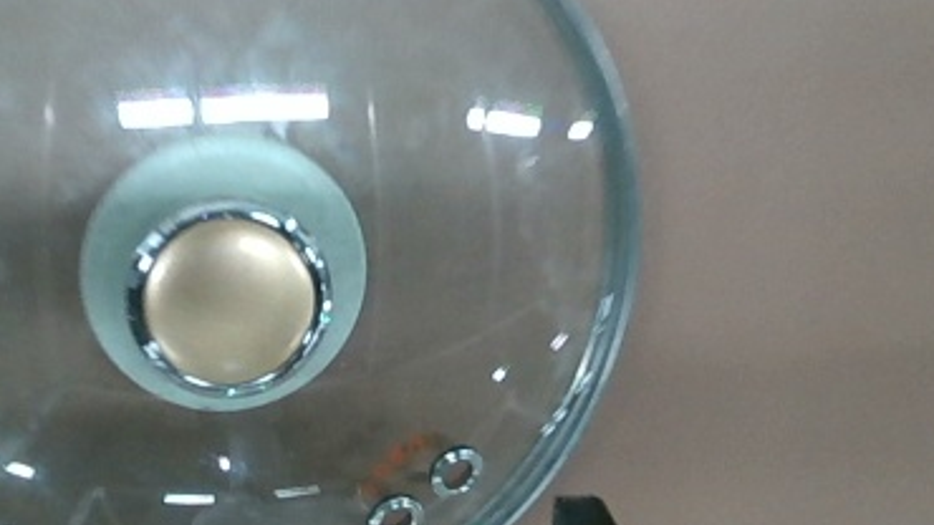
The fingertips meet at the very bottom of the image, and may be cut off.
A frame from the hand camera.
Operator: Tell me if the tan knob is further right than the fingers.
Robot: No
Operator: What's the lateral misalignment of the lid relative to the jaws in centimeters?
Robot: 2.1 cm left
Operator: Would moving the gripper 10 cm in its pointing direction leave it still before the tan knob?
Robot: No
